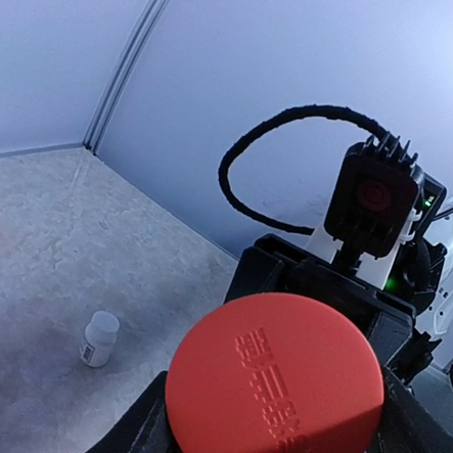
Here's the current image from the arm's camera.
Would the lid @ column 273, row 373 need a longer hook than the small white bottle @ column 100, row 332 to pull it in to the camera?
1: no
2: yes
1
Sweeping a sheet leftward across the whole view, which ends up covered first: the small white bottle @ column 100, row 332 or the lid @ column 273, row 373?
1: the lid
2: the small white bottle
1
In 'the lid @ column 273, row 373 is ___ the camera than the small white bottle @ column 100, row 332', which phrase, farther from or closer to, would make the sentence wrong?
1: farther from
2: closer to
1
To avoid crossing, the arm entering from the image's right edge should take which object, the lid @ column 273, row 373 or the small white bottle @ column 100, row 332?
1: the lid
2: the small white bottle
1
